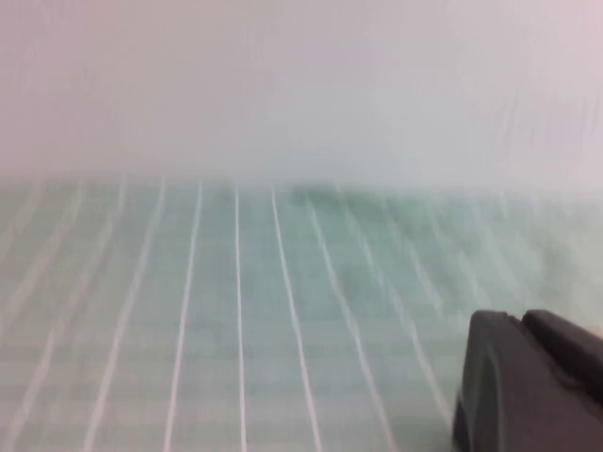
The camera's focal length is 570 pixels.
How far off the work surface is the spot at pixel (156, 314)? 0.0 centimeters
